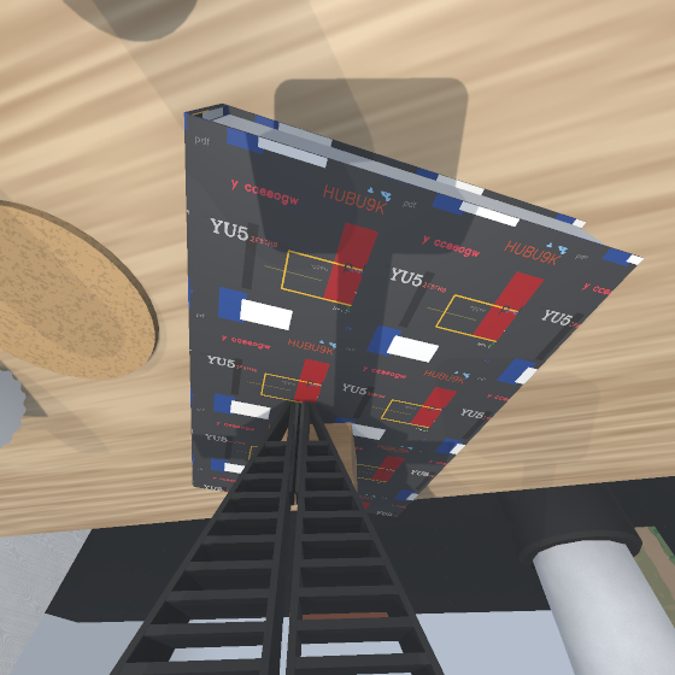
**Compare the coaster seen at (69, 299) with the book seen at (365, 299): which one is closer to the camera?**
The book is closer.

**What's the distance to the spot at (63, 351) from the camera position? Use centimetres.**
Estimated at 15.3 cm.

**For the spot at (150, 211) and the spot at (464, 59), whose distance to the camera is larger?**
The spot at (150, 211) is the more distant one.

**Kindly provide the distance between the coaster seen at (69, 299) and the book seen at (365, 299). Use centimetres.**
They're about 12.5 cm apart.

